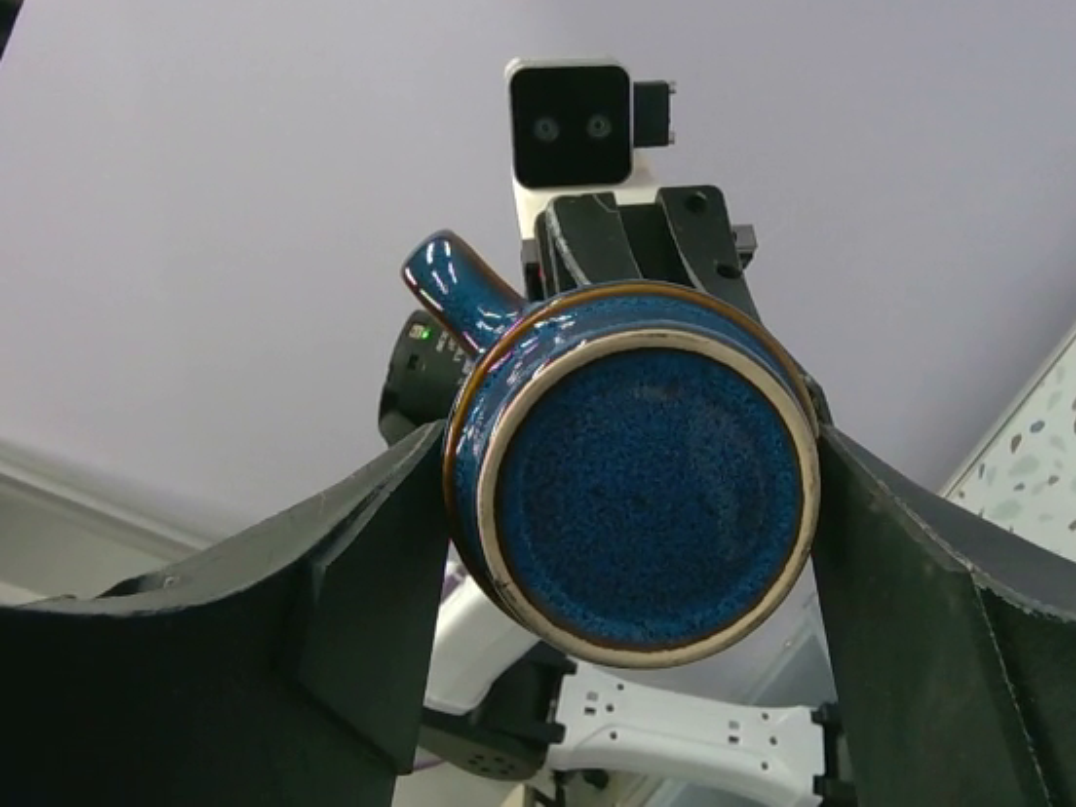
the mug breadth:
6.1 cm
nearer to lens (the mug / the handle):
The mug
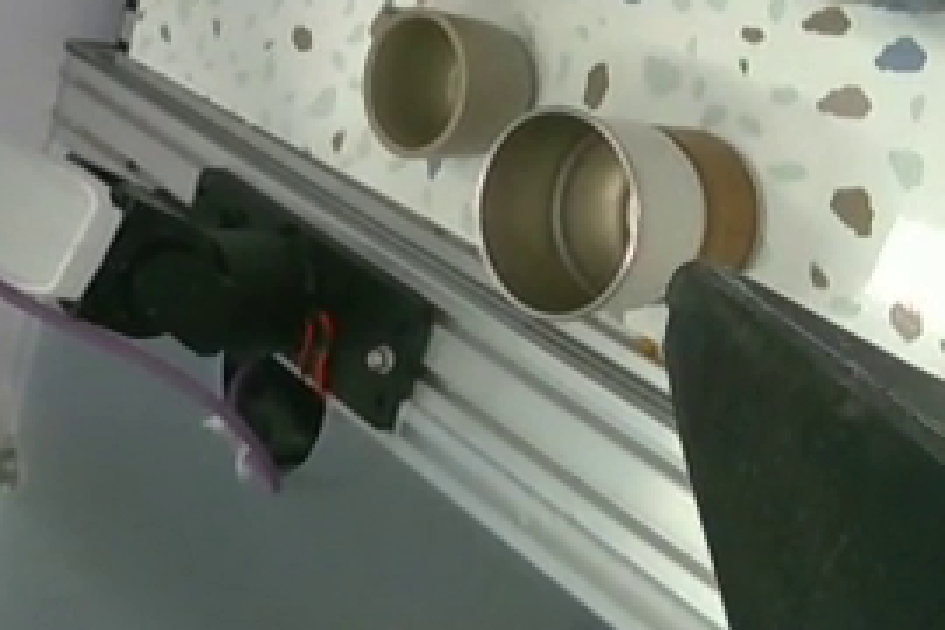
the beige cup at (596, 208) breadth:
6.4 cm
